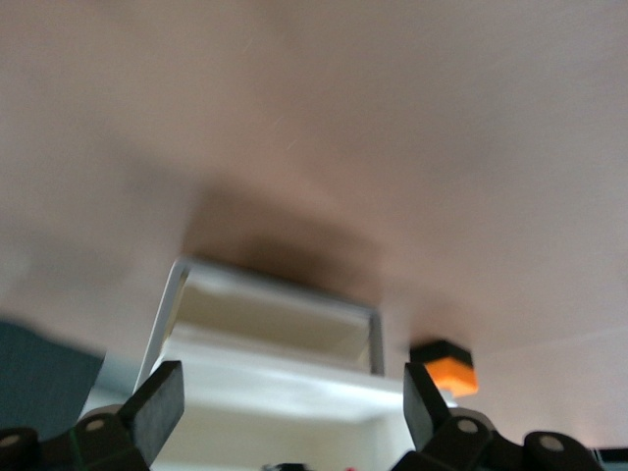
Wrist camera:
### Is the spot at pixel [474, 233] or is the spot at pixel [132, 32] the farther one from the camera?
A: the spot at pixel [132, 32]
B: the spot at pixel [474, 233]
B

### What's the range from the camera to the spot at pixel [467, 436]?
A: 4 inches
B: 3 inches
A

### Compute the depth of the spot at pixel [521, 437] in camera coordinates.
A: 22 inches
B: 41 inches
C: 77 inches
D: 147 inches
B

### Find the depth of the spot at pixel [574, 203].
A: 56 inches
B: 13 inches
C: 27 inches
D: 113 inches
B

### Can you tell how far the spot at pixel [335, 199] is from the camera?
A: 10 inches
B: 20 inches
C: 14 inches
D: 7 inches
C

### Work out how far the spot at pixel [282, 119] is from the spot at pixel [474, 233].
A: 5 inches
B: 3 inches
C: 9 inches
C

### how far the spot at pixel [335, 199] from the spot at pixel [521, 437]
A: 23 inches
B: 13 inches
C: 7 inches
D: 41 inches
D

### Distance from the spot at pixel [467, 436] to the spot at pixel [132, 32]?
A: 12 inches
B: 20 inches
A

